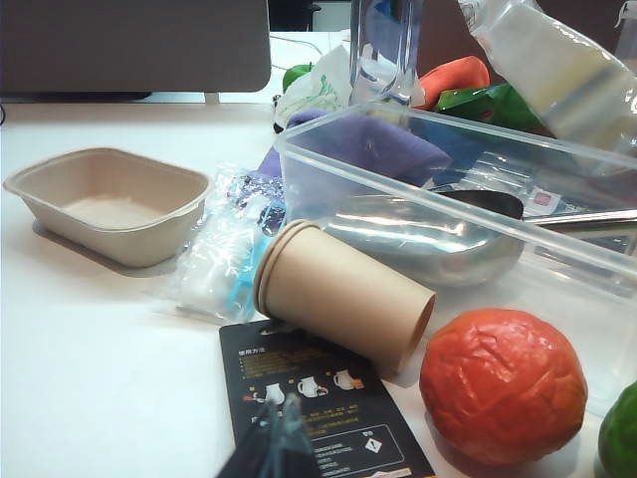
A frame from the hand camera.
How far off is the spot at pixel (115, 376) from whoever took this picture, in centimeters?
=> 28.1
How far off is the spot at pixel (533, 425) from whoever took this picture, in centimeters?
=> 19.5
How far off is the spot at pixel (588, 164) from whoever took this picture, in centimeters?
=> 36.3
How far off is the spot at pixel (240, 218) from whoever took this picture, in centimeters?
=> 36.6
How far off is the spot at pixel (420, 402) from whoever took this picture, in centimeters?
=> 26.5
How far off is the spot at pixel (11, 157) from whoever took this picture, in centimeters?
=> 56.6
